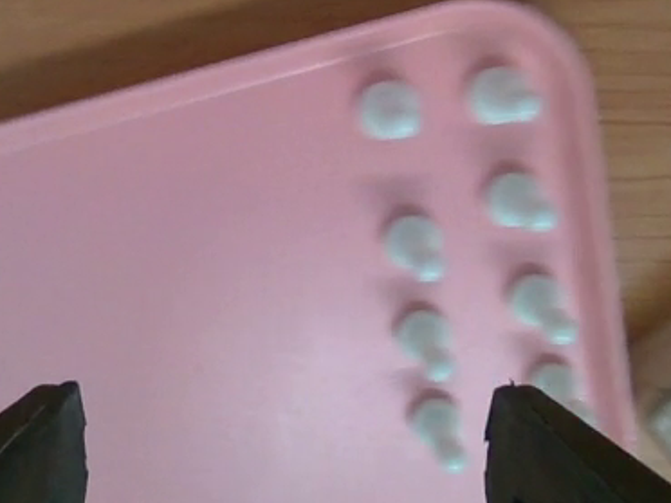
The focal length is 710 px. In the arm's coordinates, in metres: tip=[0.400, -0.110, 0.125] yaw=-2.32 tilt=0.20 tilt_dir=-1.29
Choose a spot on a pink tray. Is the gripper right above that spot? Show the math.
Pink tray: pixel (165, 244)
Where the gripper would land: (248, 196)
Error right in the picture ≈ -0.025 m
Error up in the picture ≈ -0.013 m
Picture right, in the arm's axes = (cos(yaw), sin(yaw)) = (cos(-2.32), sin(-2.32)) = (-0.681, -0.732)
Picture up, in the arm's axes = (-sin(yaw), cos(yaw)) = (0.732, -0.681)
Move = error right × picture right + error up × picture up = -0.025 × (-0.681, -0.732) + (-0.013) × (0.732, -0.681) = (0.008, 0.027) m
Target = tip + move = (0.400, -0.110) + (0.008, 0.027) = (0.408, -0.083) m
Length of the move = √(0.008² + 0.027²) = 0.028 m
Lined up (within 0.02 m)? 0.028 ≥ 0.02, so no
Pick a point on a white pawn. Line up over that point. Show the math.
White pawn: pixel (424, 332)
Where the gripper would land: (248, 196)
Error right in the picture ≈ 0.051 m
Error up in the picture ≈ -0.043 m
Picture right, in the arm's axes = (cos(yaw), sin(yaw)) = (cos(-2.32), sin(-2.32)) = (-0.681, -0.732)
Picture up, in the arm's axes = (-sin(yaw), cos(yaw)) = (0.732, -0.681)
Move = error right × picture right + error up × picture up = 0.051 × (-0.681, -0.732) + (-0.043) × (0.732, -0.681) = (-0.066, -0.008) m
Target = tip + move = (0.400, -0.110) + (-0.066, -0.008) = (0.334, -0.118) m
Length of the move = √((-0.066)² + (-0.008)²) = 0.066 m
Already lined up (within 0.02 m)? 0.066 ≥ 0.02, so no
